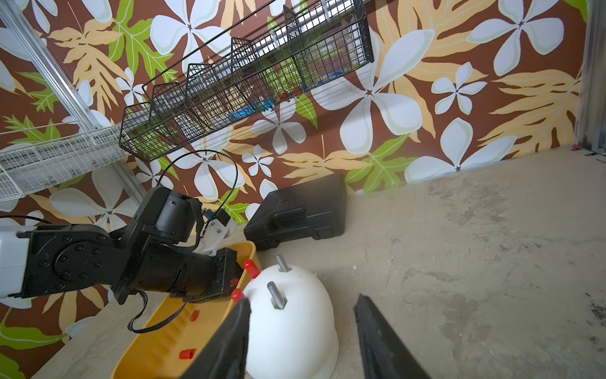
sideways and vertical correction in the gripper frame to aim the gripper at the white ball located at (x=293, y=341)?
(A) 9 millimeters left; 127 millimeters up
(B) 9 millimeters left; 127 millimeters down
(B) 9 millimeters left; 127 millimeters down
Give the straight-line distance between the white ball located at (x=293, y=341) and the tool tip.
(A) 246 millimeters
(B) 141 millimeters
(B) 141 millimeters
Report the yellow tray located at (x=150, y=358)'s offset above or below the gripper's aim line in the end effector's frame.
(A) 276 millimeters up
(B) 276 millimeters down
(B) 276 millimeters down
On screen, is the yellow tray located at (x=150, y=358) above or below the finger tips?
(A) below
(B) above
(A) below
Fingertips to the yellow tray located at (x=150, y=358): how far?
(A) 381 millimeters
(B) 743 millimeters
(A) 381 millimeters
